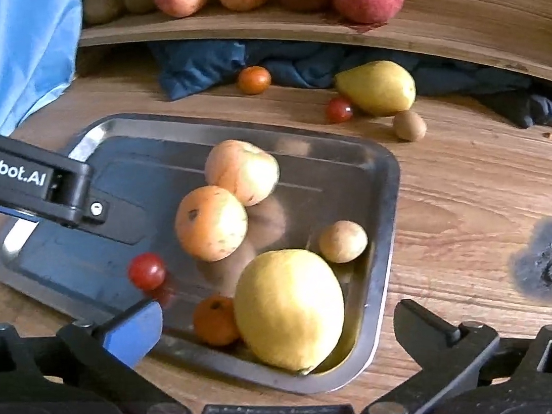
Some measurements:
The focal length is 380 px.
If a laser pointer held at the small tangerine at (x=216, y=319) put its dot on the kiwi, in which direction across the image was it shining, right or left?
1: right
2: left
1
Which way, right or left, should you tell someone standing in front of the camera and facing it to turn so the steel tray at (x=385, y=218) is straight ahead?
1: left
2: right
1
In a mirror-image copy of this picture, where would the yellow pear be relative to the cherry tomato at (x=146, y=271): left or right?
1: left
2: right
1
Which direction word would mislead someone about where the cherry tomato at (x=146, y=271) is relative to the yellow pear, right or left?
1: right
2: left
1
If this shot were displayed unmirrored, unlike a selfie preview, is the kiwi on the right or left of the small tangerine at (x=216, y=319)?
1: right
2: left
1
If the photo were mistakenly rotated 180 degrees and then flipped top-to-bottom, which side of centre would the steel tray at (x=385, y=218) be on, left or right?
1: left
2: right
1
